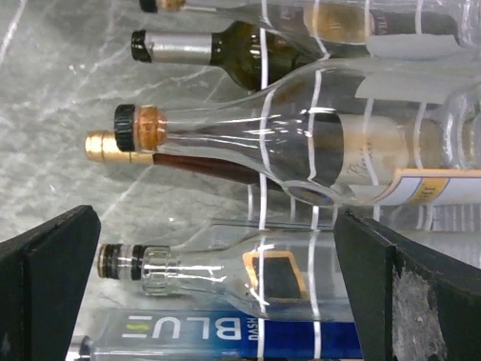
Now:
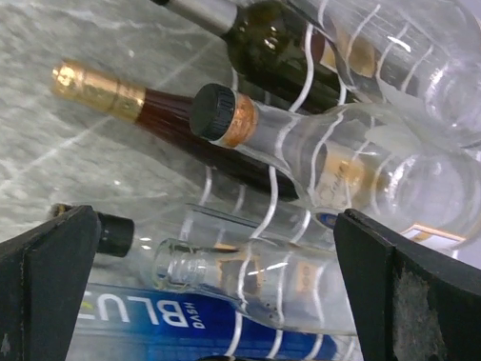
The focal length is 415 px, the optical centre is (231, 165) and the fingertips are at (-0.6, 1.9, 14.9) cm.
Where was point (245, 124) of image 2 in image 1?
[149, 128]
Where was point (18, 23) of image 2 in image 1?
[67, 119]
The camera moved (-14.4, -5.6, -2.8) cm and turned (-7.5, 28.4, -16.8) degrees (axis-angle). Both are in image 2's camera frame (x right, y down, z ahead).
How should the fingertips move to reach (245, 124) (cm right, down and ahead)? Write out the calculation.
Match in image 1: (149, 128)
Lens distortion: small
Corrected for the turn = (149, 128) rotated by (7.5, -28.4, 16.8) degrees = (-85, -11)
Disparity in x = -85 - 245 = -330 px
Pixels from centre = -85 - 231 = -316 px
Depth = (focal length * move right - pixels from centre * move ahead) / disparity = (415 * (-14.4) - (-316) * (-2.8)) / (-330) = (-5976 - 884.8) / (-330) = -6860.8 / (-330) = 20.8 cm
Right of the camera = (x - centre x) * depth / focal length = (245 - 231) * 20.8 / 415 = 0.7 cm
Down from the camera = (y - centre y) * depth / focal length = (124 - 165) * 20.8 / 415 = -2.1 cm
Offset = (right, down, depth) - fingertips = (0.7, -2.1, 20.8) - (-0.6, 1.9, 14.9) = (1.3, -4.0, 5.9) cm
Between the fingers? no
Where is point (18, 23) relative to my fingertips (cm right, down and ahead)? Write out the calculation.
Match in image 1: (67, 119)
Lens distortion: small
Corrected for the turn = (67, 119) rotated by (7.5, -28.4, 16.8) degrees = (-228, -79)
Disparity in x = -228 - 18 = -246 px
Pixels from centre = -228 - 231 = -459 px
Depth = (focal length * move right - pixels from centre * move ahead) / disparity = (415 * (-14.4) - (-459) * (-2.8)) / (-246) = (-5976 - 1285.2) / (-246) = -7261.2 / (-246) = 29.5 cm
Right of the camera ≈ -15.3 cm
Down from the camera ≈ -10.3 cm
Offset = (right, down, depth) - fingertips = (-15.3, -10.3, 29.5) - (-0.6, 1.9, 14.9) = (-14.7, -12.2, 14.6) cm
Between the fingers? no
